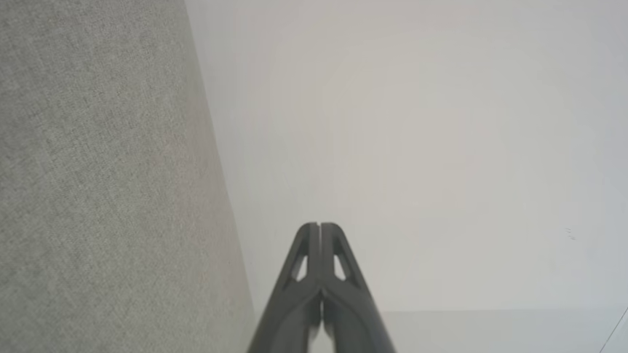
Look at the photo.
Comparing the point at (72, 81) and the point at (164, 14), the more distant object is the point at (164, 14).
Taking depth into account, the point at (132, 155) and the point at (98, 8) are eighty-three millimetres apart.
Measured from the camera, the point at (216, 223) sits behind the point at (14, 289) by one hundred ninety millimetres.
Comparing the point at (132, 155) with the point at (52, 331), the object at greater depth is the point at (132, 155).
